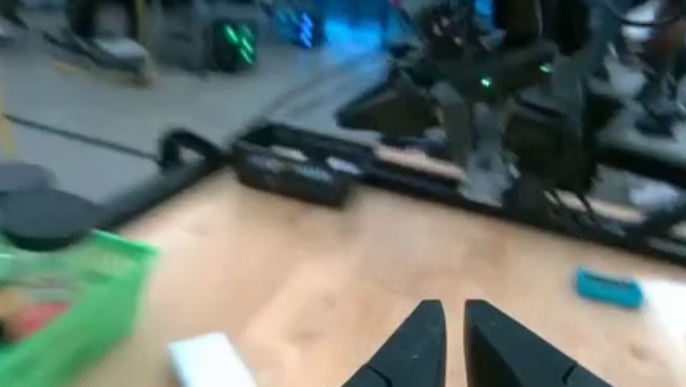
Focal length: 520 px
[INFO] camera-to-point (627, 298) distance: 47 centimeters
[INFO] camera-to-point (182, 319) distance: 37 centimeters
[INFO] camera-to-point (137, 10) distance: 399 centimeters
[INFO] camera-to-point (150, 37) distance: 414 centimeters
